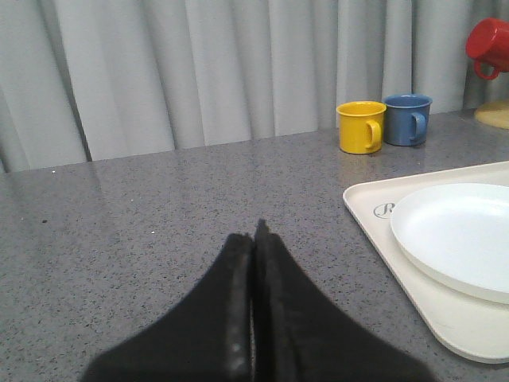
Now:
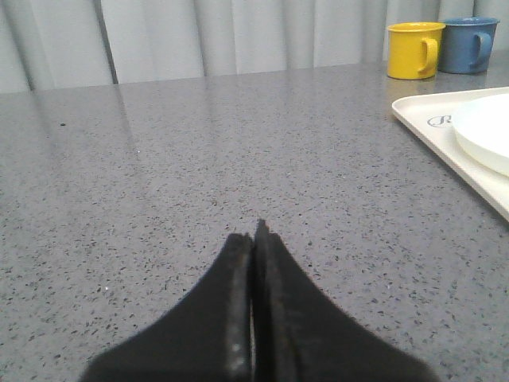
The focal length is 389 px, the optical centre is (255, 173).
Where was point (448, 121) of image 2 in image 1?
[391, 210]
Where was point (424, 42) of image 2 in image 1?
[368, 125]
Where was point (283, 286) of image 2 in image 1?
on the gripper
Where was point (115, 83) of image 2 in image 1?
[89, 161]
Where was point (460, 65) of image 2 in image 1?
[401, 139]
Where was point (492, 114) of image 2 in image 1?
[425, 205]
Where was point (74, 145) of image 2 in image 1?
[58, 247]
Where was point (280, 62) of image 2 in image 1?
[244, 132]
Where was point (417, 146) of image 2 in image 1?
[365, 242]
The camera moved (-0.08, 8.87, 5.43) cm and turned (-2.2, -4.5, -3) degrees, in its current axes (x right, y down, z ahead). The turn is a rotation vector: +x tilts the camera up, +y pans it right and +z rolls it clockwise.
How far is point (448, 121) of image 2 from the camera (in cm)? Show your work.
Match in image 1: (391, 210)
Lens distortion: small
With the camera's turn undone = (391, 210) rotated by (2.2, 4.5, 3) degrees = (424, 204)
Shift in y = 204 - 121 = 83 px
Pixels from centre = 204 - 173 = 31 px
Depth = (focal length × move down - pixels from centre × move ahead) / shift = (389 × 8.87 - 31 × 5.43) / 83 = (3450.43 - 168.33) / 83 = 3282.1 / 83 = 39.5 cm
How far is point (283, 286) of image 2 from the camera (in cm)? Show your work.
Match in image 1: it moves with the camera, so can't triangulate
Depth by eye ≈ 8.6 cm
